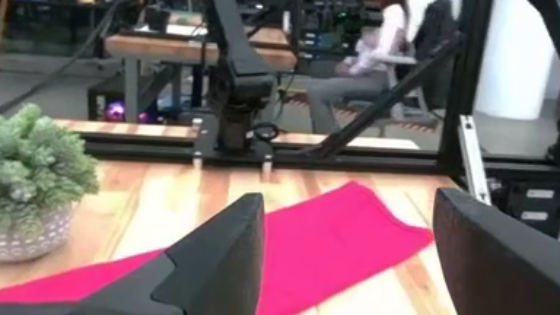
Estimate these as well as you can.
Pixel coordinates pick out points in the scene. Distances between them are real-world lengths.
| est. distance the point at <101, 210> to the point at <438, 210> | 55.1 cm |
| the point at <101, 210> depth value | 59.0 cm |
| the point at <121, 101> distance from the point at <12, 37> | 227.9 cm |
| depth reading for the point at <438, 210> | 10.2 cm |
